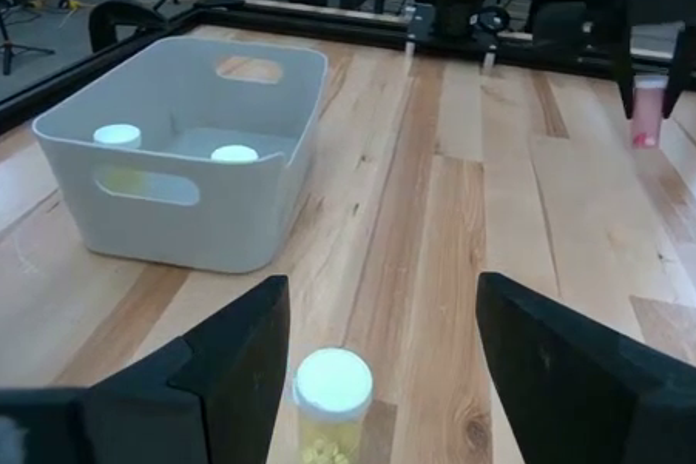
Question: If the end effector wanted to touch the pink bottle near (650, 84), how should it shift along each of its own axes? [mm] Return JSON. Use signs: + is right and up and forward.
Answer: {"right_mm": 250, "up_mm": 13, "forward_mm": 338}

Question: whats the distance gripper tips -> the pill bottle near (334, 381)
[mm] Return JSON.
Answer: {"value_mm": 86}

Question: 300 millimetres forward along the gripper axis — would that still leave it short of the basket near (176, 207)? Return JSON.
Answer: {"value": false}

Question: Should the hand be moved left or right to match up with the basket? Return JSON.
Answer: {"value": "left"}

